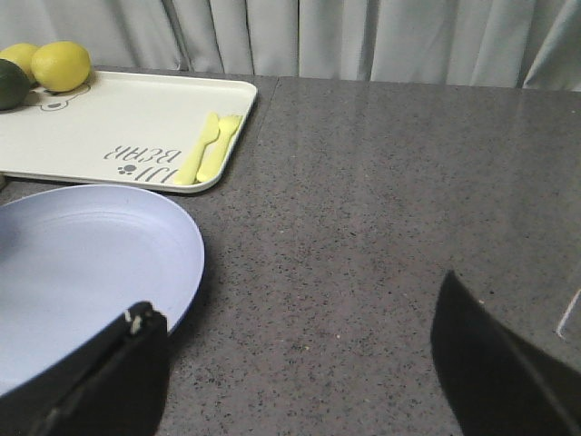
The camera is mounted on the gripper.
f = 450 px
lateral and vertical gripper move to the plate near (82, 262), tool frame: left by 182 mm, then down by 110 mm
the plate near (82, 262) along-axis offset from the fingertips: 248 mm
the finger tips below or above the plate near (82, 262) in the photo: below
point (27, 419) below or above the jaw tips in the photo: below
